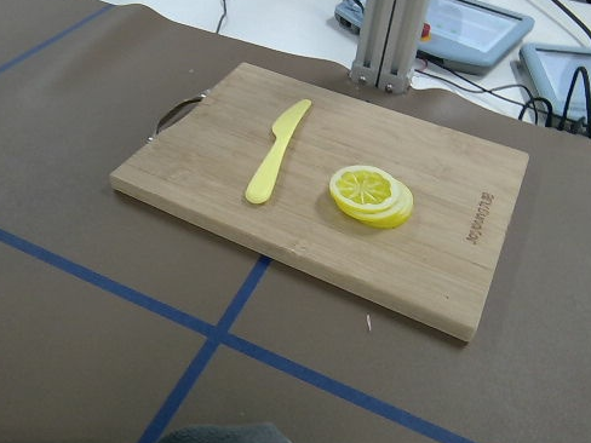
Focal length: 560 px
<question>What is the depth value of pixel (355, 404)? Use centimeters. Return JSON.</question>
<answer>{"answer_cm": 37.3}</answer>
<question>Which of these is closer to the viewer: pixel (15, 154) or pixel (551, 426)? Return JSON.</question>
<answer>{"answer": "pixel (551, 426)"}</answer>
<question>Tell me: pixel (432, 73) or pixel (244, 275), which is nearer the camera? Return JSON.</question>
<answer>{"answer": "pixel (244, 275)"}</answer>
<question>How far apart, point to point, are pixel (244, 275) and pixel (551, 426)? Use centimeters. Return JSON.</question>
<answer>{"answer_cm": 23.6}</answer>
